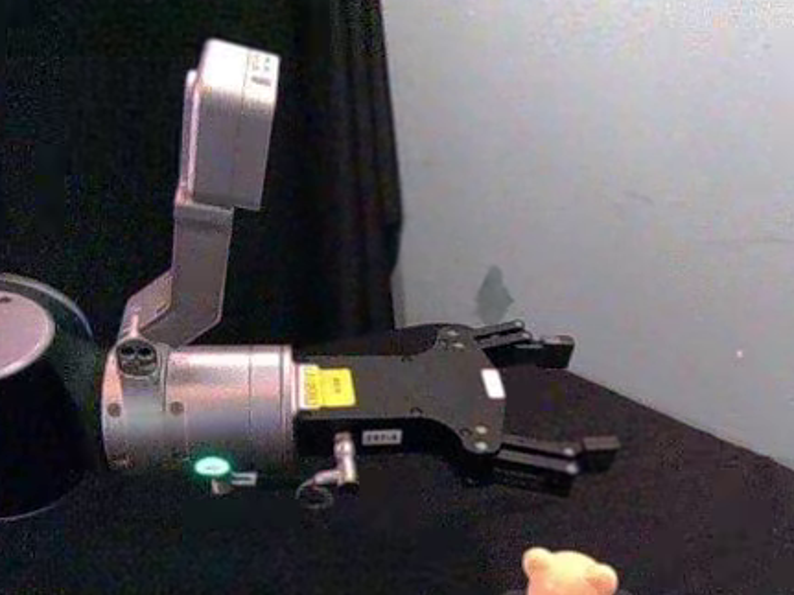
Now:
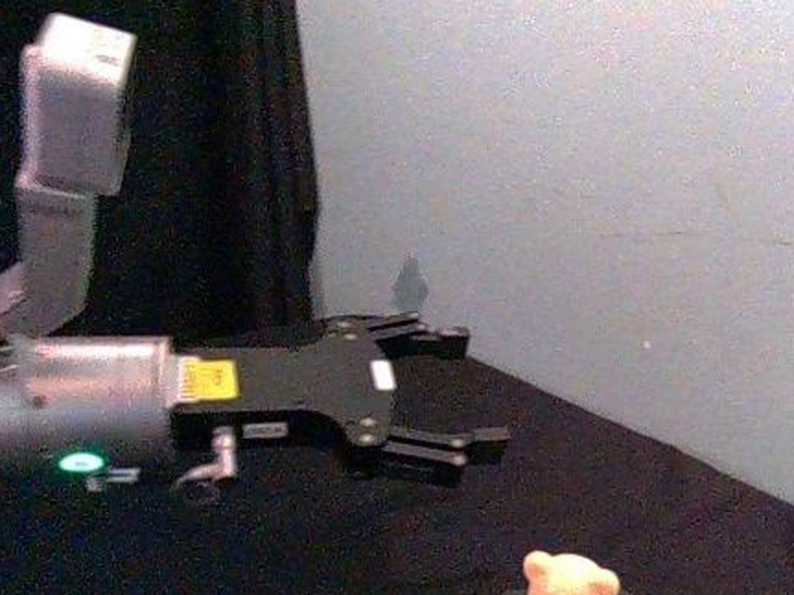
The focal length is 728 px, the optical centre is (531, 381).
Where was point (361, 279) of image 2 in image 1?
[444, 286]
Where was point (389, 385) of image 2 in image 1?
[499, 394]
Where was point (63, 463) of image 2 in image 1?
[197, 466]
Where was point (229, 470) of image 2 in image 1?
[350, 476]
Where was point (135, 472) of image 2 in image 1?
[254, 476]
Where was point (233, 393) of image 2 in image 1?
[351, 400]
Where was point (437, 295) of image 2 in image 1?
[522, 304]
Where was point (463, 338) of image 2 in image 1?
[566, 346]
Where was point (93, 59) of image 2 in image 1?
[248, 81]
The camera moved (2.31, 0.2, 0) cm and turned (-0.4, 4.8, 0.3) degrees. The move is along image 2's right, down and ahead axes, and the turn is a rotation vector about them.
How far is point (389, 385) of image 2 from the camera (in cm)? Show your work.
Same point in image 1: (499, 394)
Lens distortion: small
With the camera's turn undone = (499, 394) rotated by (0.4, -4.8, -0.3) degrees = (438, 389)
Shift in x = 438 − 389 = 49 px
Pixels from centre = 438 − 531 = -93 px
Depth = (focal length × move right − pixels from centre × move ahead) ÷ shift = (728 × 2.31 − (-93) × 0) ÷ 49 = (1681.68 − 0) ÷ 49 = 1681.68 ÷ 49 = 34.3 cm
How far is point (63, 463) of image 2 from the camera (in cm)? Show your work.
Same point in image 1: (197, 466)
Lens distortion: small
With the camera's turn undone = (197, 466) rotated by (0.4, -4.8, -0.3) degrees = (121, 466)
Shift in x = 121 − 63 = 58 px
Pixels from centre = 121 − 531 = -410 px
Depth = (focal length × move right − pixels from centre × move ahead) ÷ shift = (728 × 2.31 − (-410) × 0) ÷ 58 = (1681.68 − 0) ÷ 58 = 1681.68 ÷ 58 = 29.0 cm
